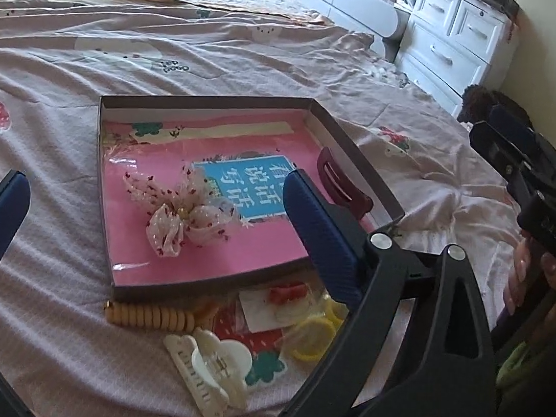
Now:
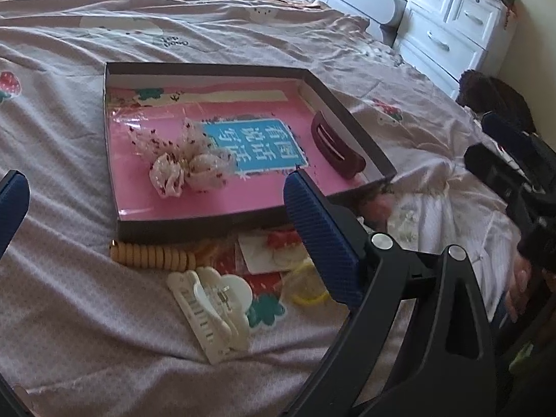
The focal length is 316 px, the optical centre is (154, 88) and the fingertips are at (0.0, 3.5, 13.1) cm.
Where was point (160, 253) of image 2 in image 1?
[157, 313]
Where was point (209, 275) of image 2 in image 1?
[208, 339]
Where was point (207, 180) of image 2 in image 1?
[208, 235]
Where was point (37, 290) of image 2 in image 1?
[29, 351]
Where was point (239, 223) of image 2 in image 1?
[240, 280]
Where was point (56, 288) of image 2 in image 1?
[49, 350]
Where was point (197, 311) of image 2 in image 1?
[195, 376]
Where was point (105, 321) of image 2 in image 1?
[99, 384]
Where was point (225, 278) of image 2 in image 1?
[224, 343]
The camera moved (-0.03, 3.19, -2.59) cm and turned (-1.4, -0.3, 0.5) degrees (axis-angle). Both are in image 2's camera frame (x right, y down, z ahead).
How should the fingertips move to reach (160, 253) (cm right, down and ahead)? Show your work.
Same point in image 1: (157, 313)
Lens distortion: too large to triangulate
Depth ≈ 20.5 cm
Right of the camera ≈ 0.4 cm
Down from the camera ≈ 11.9 cm
Offset = (right, down, depth) − fingertips = (0.4, 11.9, 20.5) − (0.0, 3.5, 13.1) = (0.4, 8.4, 7.4) cm
If I closed now, would that point be between the fingertips? no
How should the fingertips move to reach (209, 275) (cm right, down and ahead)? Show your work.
Same point in image 1: (208, 339)
Lens distortion: too large to triangulate
Depth ≈ 17.8 cm
Right of the camera ≈ 3.6 cm
Down from the camera ≈ 12.2 cm
Offset = (right, down, depth) − fingertips = (3.6, 12.2, 17.8) − (0.0, 3.5, 13.1) = (3.6, 8.7, 4.7) cm
If I closed now, would that point be between the fingertips? no
